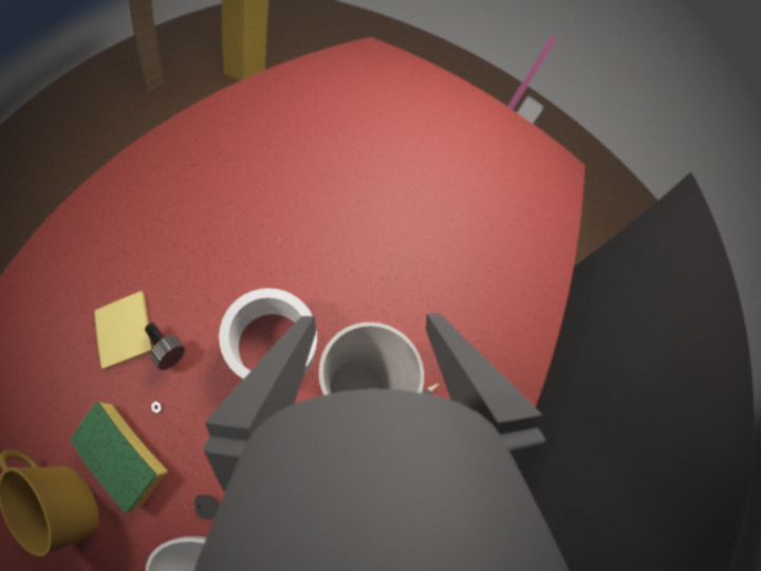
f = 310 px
Shift needed to aim at the tile at [123, 331], excluding any forward motion? Give it in inches. Left 11.3 inches and down 2.2 inches
For the tool to point directly at the cup at [370, 361], does it move up or down in the camera picture? Down
I need to center on the sponge at [116, 457]. Shift left or right? Left
